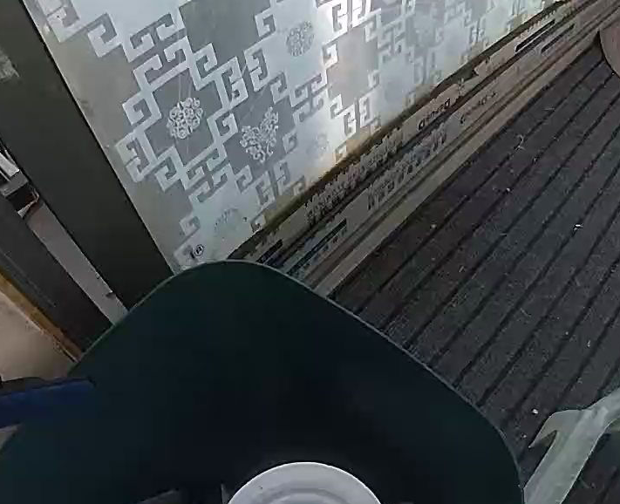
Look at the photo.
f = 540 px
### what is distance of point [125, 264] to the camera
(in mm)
365 millimetres

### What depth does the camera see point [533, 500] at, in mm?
322 millimetres

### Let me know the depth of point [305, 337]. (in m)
0.298 metres

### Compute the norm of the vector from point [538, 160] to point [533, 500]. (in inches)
20.0 inches

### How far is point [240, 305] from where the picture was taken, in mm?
299 millimetres

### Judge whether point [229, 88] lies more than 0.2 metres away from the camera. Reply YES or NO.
YES

